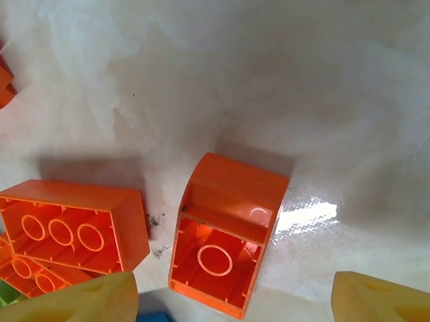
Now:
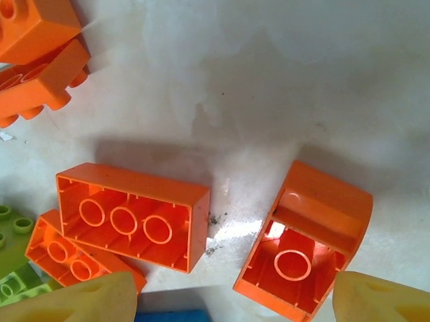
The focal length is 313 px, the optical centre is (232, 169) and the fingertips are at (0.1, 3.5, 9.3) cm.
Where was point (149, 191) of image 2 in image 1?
[74, 201]
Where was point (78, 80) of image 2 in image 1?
[3, 101]
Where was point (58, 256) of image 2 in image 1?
[23, 272]
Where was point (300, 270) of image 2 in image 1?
[223, 264]
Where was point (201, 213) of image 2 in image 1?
[132, 217]
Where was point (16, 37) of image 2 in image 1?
out of view
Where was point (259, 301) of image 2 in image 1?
[197, 299]
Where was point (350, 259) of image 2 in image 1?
[264, 249]
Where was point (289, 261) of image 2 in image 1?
[211, 256]
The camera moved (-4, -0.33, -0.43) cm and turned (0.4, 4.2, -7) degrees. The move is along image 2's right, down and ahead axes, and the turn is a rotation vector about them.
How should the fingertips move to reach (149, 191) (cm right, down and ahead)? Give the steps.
Same point in image 1: (74, 201)
Lens distortion: small
Corrected for the turn = (74, 201) rotated by (-0.4, -4.2, 7) degrees = (41, 183)
Parallax in x = 41 - 149 = -108 px
Pixels from centre = 41 - 232 = -191 px
Depth = (focal length * move right - pixels from centre * move ahead) / parallax = (313 * (-4) - (-191) * (-0.43)) / (-108) = (-1252 - 82.13) / (-108) = -1334.13 / (-108) = 12.4 cm
Right of the camera = (x - centre x) * depth / focal length = (149 - 232) * 12.4 / 313 = -3.3 cm
Down from the camera = (y - centre y) * depth / focal length = (191 - 169) * 12.4 / 313 = 0.9 cm
From the fingertips = (right, down, depth) - fingertips = (-3.3, 0.9, 12.4) - (0.1, 3.5, 9.3) = (-3.4, -2.6, 3.1) cm
Between the fingers? no
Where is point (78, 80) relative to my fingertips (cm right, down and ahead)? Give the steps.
Same point in image 1: (3, 101)
Lens distortion: small
Corrected for the turn = (3, 101) rotated by (-0.4, -4.2, 7) degrees = (-23, 69)
Parallax in x = -23 - 78 = -101 px
Pixels from centre = -23 - 232 = -255 px
Depth = (focal length * move right - pixels from centre * move ahead) / parallax = (313 * (-4) - (-255) * (-0.43)) / (-101) = (-1252 - 109.65) / (-101) = -1361.65 / (-101) = 13.5 cm
Right of the camera = (x - centre x) * depth / focal length = (78 - 232) * 13.5 / 313 = -6.6 cm
Down from the camera = (y - centre y) * depth / focal length = (80 - 169) * 13.5 / 313 = -3.8 cm
From the fingertips = (right, down, depth) - fingertips = (-6.6, -3.8, 13.5) - (0.1, 3.5, 9.3) = (-6.7, -7.3, 4.2) cm
Between the fingers? no
